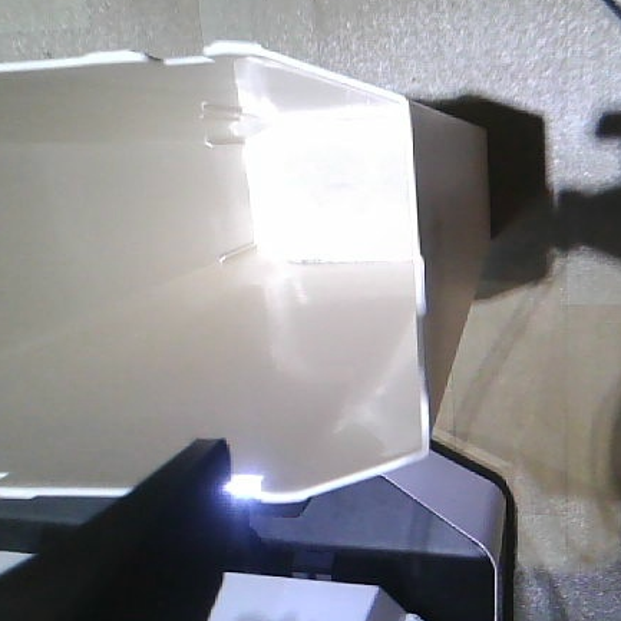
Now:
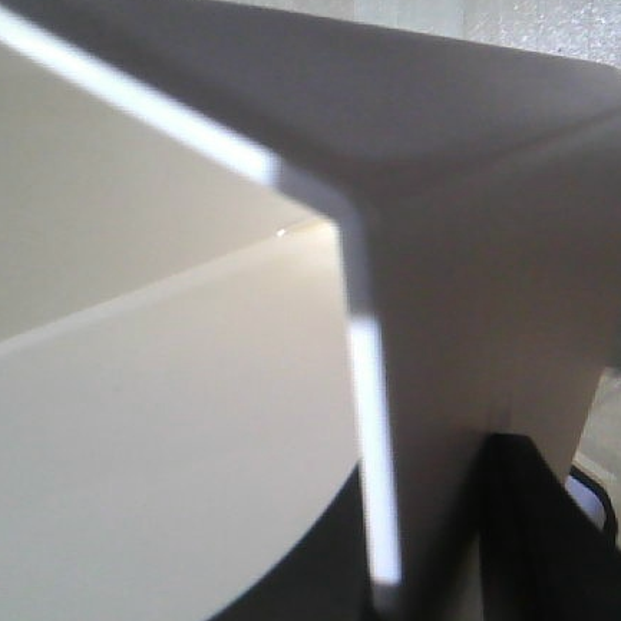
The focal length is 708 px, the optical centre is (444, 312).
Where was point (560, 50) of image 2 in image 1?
[414, 80]
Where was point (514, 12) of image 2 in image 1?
[365, 44]
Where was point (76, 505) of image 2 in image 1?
hidden
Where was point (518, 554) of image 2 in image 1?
on the gripper
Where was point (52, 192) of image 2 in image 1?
out of view
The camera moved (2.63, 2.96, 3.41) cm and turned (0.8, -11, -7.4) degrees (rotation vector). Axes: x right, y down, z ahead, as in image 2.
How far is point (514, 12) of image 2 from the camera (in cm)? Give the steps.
Same point in image 1: (365, 44)
Lens distortion: small
With the camera's turn undone = (365, 44) rotated by (-0.8, 11, 7.4) degrees = (536, 56)
Parallax in y = 56 - 12 = 44 px
Pixels from centre = 56 - 312 = -256 px
Depth = (focal length * move down - pixels from centre * move ahead) / parallax = (708 * 2.96 - (-256) * 3.41) / 44 = (2095.68 - (-872.96)) / 44 = 2968.64 / 44 = 67.5 cm
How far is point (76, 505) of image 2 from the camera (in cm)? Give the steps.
Same point in image 1: hidden, so can't triangulate
Estimated depth ≈ 28.1 cm
